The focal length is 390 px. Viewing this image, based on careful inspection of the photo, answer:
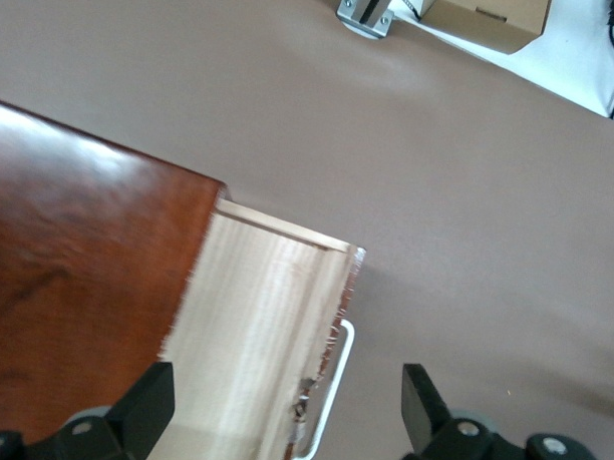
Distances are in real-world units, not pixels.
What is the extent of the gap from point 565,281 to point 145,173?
659 millimetres

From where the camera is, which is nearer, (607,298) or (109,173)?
(109,173)

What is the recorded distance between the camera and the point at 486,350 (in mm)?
612

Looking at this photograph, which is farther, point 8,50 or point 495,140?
point 495,140

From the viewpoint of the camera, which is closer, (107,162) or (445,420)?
(445,420)

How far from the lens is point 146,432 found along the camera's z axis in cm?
12.6

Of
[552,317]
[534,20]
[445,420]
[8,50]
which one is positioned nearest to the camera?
[445,420]

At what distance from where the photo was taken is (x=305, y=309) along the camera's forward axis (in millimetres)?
441

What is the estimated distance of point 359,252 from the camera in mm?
391

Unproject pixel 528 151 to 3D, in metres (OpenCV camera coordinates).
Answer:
(0.361, -0.128, 0.628)

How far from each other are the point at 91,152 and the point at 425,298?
484mm

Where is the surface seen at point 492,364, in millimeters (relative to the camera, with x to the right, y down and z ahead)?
(298, 216, 614)

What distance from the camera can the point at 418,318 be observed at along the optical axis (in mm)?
595

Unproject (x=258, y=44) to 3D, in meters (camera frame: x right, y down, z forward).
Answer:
(-0.069, -0.265, 0.558)

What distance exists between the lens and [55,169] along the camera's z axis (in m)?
0.32

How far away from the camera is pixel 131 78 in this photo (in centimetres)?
53.1

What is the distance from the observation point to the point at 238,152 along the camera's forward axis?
552mm

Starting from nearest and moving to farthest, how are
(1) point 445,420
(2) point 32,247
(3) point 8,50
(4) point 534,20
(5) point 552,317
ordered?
(1) point 445,420
(2) point 32,247
(3) point 8,50
(4) point 534,20
(5) point 552,317

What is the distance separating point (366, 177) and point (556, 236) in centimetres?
34.1

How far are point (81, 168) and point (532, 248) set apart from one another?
639mm

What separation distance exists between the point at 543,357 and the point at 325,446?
1.262 feet

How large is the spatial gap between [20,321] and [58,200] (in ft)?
0.34

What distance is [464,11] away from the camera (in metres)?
0.56
